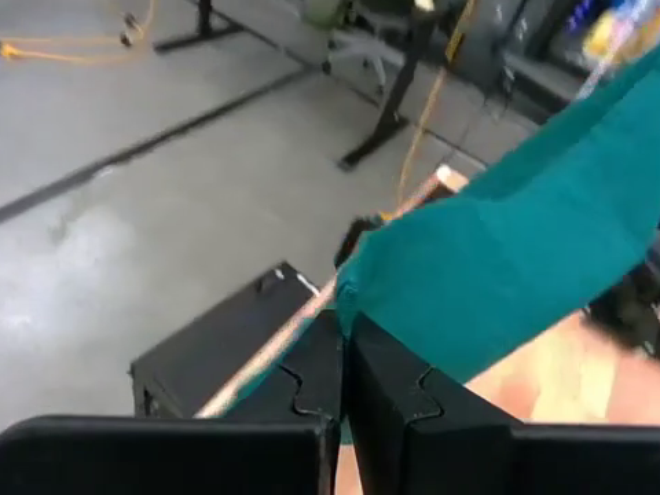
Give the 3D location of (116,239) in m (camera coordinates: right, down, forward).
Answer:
(-0.828, -0.029, 1.661)

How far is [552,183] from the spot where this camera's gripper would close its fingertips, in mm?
76

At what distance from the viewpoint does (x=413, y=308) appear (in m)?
0.123

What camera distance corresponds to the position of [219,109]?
7.915ft

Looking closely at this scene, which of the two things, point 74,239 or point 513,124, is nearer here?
point 74,239

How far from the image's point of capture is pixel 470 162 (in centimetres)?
269.6

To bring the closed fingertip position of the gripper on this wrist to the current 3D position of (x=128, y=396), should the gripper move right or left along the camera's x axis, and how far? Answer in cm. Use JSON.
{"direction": "left", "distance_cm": 61.6}

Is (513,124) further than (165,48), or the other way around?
(513,124)

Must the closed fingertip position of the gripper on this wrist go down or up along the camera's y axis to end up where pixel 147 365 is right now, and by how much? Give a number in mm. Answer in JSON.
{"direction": "down", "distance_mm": 206}

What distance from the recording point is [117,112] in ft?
7.106

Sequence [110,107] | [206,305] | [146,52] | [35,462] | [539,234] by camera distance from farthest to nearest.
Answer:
[146,52] → [110,107] → [206,305] → [539,234] → [35,462]

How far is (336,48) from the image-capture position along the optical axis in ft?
10.238

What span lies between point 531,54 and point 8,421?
1706 millimetres

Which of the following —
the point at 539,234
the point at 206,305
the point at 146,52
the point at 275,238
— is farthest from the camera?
the point at 146,52

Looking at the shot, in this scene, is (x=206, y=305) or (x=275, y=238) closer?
(x=206, y=305)

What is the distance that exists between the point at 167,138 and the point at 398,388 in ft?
7.497

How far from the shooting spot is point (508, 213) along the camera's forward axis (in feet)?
0.419

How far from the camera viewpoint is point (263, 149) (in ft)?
7.445

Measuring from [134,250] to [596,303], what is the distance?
1.483 m

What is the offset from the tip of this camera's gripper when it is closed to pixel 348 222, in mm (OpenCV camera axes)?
(78, -136, 1958)

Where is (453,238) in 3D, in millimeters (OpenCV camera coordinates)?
(33, -2, 124)

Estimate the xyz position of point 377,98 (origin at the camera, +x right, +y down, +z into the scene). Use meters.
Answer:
(0.294, -0.947, 2.866)

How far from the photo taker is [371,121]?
2.725 m

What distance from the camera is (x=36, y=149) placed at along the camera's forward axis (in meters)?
1.856

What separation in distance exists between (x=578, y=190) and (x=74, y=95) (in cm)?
255.5

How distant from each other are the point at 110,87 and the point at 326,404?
8.696 feet

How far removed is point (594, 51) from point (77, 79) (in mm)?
2309
